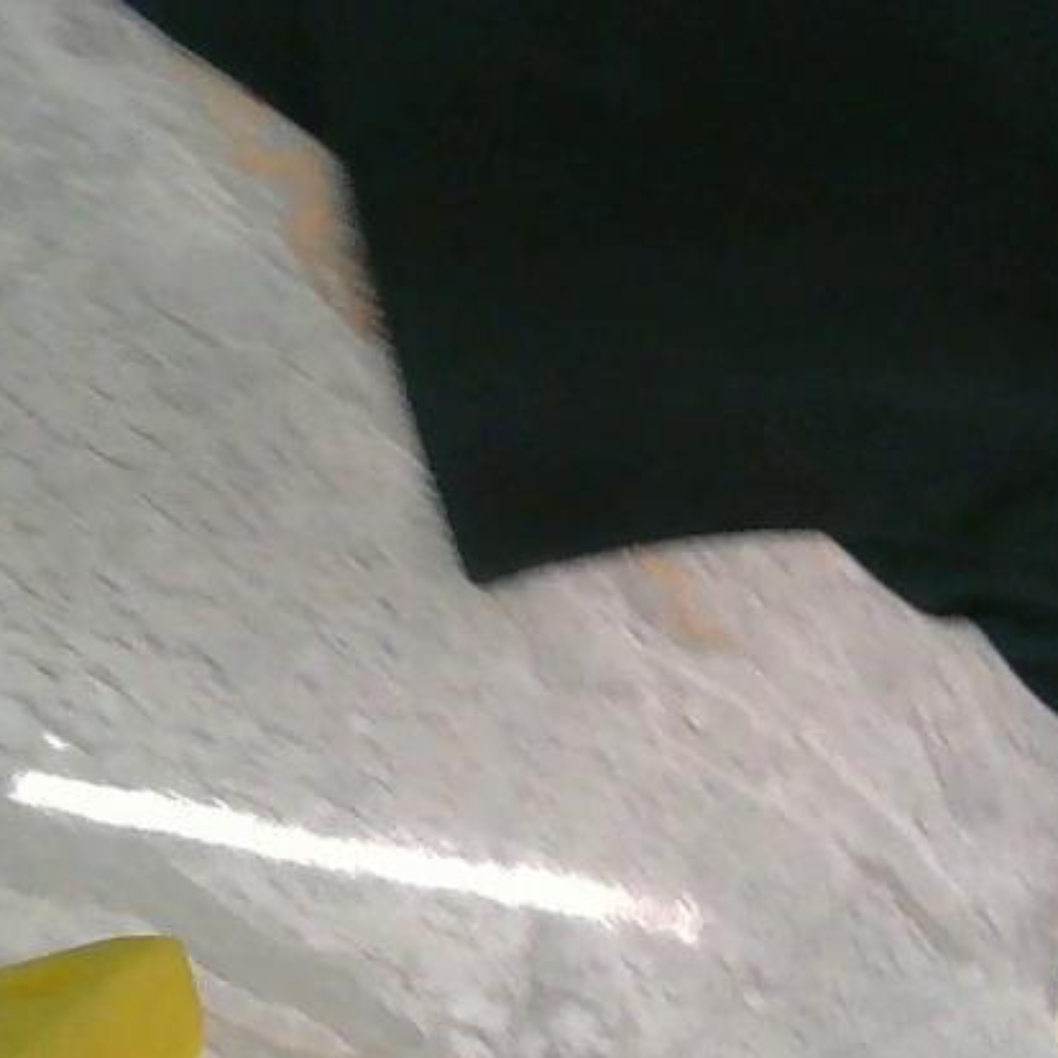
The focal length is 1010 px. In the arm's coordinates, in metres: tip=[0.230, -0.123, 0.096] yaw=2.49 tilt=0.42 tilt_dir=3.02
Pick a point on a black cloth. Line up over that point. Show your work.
Black cloth: at (1023, 300)
Spot straight below the gripper: (448, 714)
Gap right in the image ~ 0.100 m
Gap up in the image ~ 0.068 m
Image right, in the arm's axes = (cos(yaw), sin(yaw)) = (cos(2.49), sin(2.49)) = (-0.795, 0.606)
Image up, in the arm's axes = (-sin(yaw), cos(yaw)) = (-0.606, -0.795)
Move = gap right * image right + gap up * image up = 0.100 * (-0.795, 0.606) + 0.068 * (-0.606, -0.795) = (-0.121, 0.007) m
New position = tip + move = (0.230, -0.123) + (-0.121, 0.007) = (0.109, -0.116) m
Distance to move = sqrt((-0.121)**2 + 0.007**2) = 0.121 m
Lined up before moving (within 0.02 m)? 0.121 >= 0.02, so no
